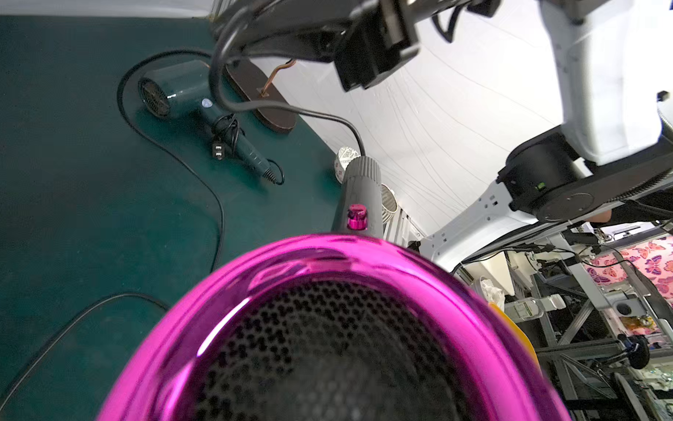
How far away from the viewer does the point at [585, 77] sit, in centimeters?
22.0 centimeters.
How far away from the viewer does the point at [224, 224] sit, in centimeters?
40.4 centimeters.
How far away from the viewer does the point at [96, 272] sit, in centimeters?
27.8 centimeters.
How far away from the viewer does the point at [607, 295] sit, in centimeters?
64.8 centimeters.
